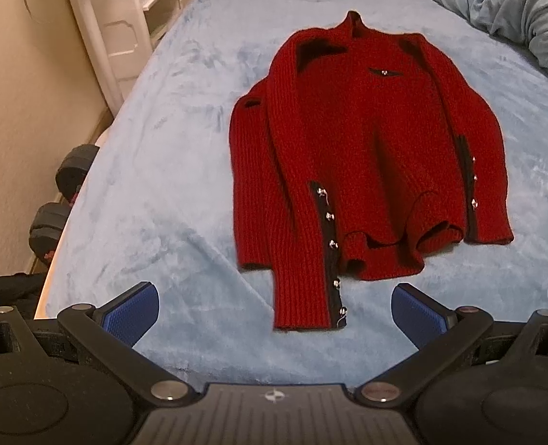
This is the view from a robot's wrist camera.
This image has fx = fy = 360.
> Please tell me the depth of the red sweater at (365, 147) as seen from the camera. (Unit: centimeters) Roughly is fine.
43
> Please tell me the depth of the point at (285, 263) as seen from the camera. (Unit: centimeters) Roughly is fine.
36
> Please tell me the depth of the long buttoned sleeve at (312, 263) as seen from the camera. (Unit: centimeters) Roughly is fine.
36
